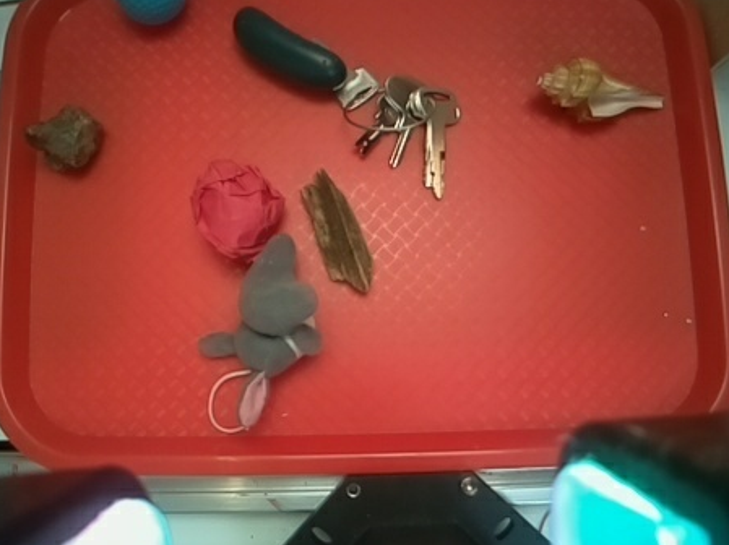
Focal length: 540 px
Query: If the grey stuffed toy and the rough brown rock traded places, would the grey stuffed toy then be on the left or right of the rough brown rock in the photo?
A. left B. right
Result: A
Query: If some code reports x(the shell) > x(the dark oblong fob) for this photo, which way across the image, left or right, does its x-axis run?
A. right B. left
Result: A
Query: If I put my fingers on the right side of the shell, from the camera's view, are they between the shell and the dark oblong fob?
A. no B. yes
Result: A
Query: Suppose a haze effect is added that grows stronger toward the top of the picture; which of the rough brown rock or the grey stuffed toy looks hazier?
A. the grey stuffed toy B. the rough brown rock
Result: B
Query: After a quarter turn clockwise, is the rough brown rock below or above the grey stuffed toy?
A. above B. below
Result: A
Query: Pushing it toward the image centre, which direction does the crumpled red cloth ball go: left or right?
A. left B. right
Result: B
